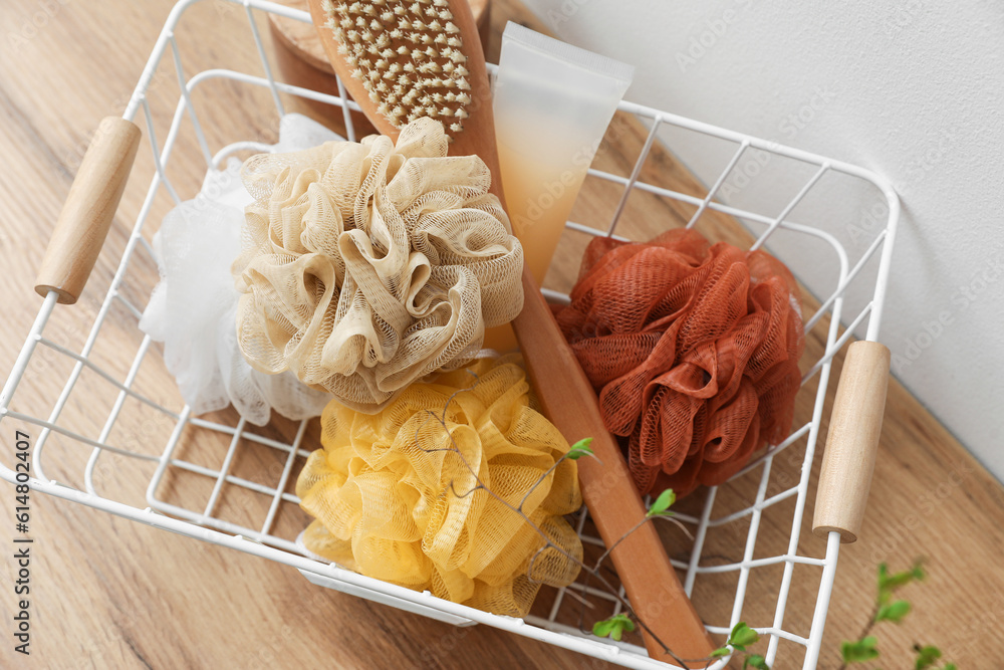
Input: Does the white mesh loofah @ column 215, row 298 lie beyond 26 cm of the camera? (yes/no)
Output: yes
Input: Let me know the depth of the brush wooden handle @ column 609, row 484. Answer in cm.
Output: 39.7 cm
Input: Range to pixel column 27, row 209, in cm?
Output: 51.6 cm
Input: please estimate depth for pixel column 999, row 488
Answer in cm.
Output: 48.8 cm
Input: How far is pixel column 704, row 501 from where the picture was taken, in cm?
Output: 47.6 cm
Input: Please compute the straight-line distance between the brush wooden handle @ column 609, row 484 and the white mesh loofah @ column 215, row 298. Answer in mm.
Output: 184 mm
